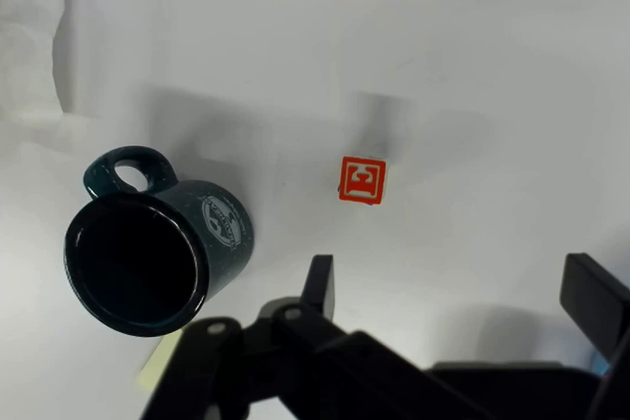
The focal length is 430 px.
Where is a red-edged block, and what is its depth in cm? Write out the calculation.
Pixel: (363, 171)
Edges: (340, 178), (384, 183)
Span in pixels = √((384 - 340)² + (183 - 178)²) = 44 px
Physical span ≈ 2.8 cm
Depth = focal length × physical span / span in pixels = 430 × 2.8 / 44 = 27.4 cm
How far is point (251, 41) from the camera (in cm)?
33.6
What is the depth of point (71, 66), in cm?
36.1
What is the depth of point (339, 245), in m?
0.364
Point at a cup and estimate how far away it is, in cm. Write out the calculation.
Pixel: (158, 241)
Edges: (106, 324), (187, 180)
Span in pixels = √((187 - 106)² + (324 - 180)²) = 165 px
Physical span ≈ 11.9 cm
Depth = focal length × physical span / span in pixels = 430 × 11.9 / 165 = 31.0 cm
